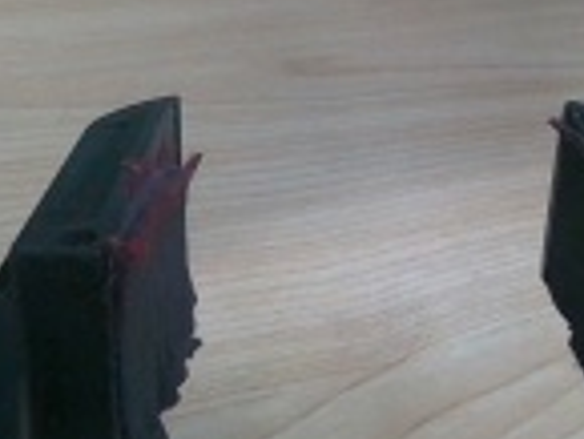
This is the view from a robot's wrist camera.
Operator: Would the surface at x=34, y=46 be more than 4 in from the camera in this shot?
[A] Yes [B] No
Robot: [A]
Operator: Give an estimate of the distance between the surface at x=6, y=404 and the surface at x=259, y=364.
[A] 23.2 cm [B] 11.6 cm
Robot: [B]
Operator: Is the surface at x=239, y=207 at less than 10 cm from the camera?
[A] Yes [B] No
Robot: [B]
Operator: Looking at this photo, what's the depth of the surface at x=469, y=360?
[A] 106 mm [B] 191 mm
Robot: [B]
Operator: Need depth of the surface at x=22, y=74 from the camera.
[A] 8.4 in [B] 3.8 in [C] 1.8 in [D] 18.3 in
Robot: [A]
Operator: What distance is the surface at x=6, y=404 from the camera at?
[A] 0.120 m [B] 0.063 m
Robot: [B]
